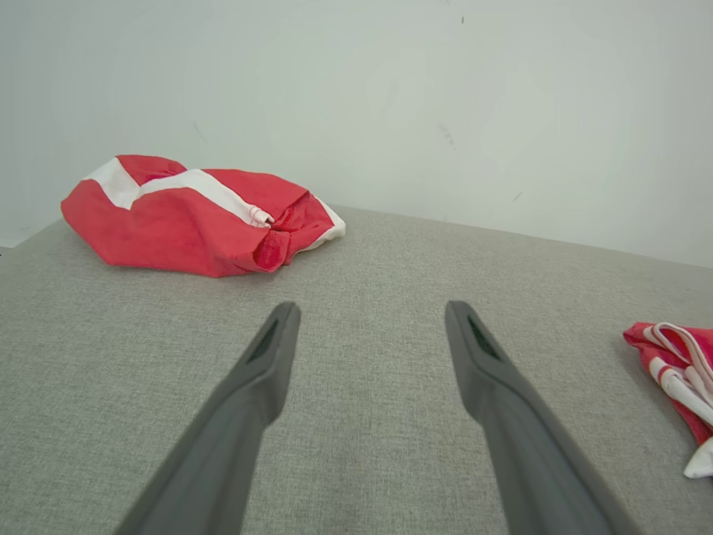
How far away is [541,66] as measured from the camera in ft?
1.801

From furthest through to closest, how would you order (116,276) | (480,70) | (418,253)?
(480,70) → (418,253) → (116,276)

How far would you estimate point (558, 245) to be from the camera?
423 millimetres

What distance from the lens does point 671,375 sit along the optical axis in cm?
23.1

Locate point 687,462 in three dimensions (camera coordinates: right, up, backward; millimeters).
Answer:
(198, -117, -208)

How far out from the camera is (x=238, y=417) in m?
0.068

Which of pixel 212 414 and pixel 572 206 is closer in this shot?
pixel 212 414

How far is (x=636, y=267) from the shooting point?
409mm

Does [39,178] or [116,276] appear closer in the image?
[116,276]

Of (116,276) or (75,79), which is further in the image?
(75,79)

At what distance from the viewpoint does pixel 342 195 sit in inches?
26.27

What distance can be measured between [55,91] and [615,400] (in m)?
0.858

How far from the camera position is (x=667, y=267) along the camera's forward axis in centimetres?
43.0

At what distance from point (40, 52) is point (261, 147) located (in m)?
0.380

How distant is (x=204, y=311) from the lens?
0.832 feet

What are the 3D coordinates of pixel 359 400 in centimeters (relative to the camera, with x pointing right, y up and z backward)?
(0.2, -7.6, -21.2)

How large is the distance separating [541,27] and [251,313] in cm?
58.9

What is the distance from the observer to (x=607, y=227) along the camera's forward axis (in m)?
0.697

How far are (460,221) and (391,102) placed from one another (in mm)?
255

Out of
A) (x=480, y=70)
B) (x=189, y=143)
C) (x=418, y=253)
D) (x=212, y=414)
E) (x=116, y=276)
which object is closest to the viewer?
(x=212, y=414)

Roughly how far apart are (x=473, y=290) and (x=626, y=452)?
15.0cm

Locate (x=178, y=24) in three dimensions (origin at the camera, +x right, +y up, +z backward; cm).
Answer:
(-26.9, 36.7, -53.4)

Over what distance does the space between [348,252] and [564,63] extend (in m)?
0.495
